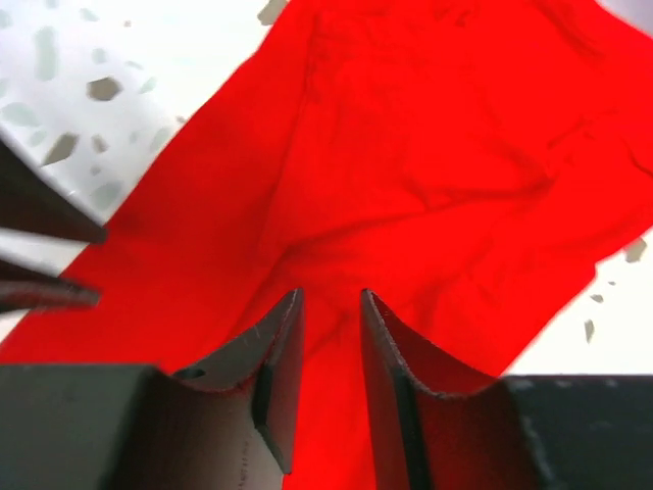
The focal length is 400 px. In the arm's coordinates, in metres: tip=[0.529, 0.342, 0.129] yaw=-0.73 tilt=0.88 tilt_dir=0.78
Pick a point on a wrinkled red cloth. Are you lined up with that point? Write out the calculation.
Wrinkled red cloth: at (429, 153)
Where the gripper would land if it went straight down: (322, 281)
Gap right in the image ≈ 0.065 m
Gap up in the image ≈ 0.078 m
Image right, in the arm's axes = (cos(yaw), sin(yaw)) = (cos(-0.73), sin(-0.73)) = (0.745, -0.667)
Image up, in the arm's axes = (-sin(yaw), cos(yaw)) = (0.667, 0.745)
Move = gap right · image right + gap up · image up = 0.065 · (0.745, -0.667) + 0.078 · (0.667, 0.745) = (0.100, 0.015) m
New position = tip + move = (0.529, 0.342) + (0.100, 0.015) = (0.629, 0.357) m
Distance to move = √(0.100² + 0.015²) = 0.101 m
Lined up (within 0.02 m)? 0.101 ≥ 0.02, so no
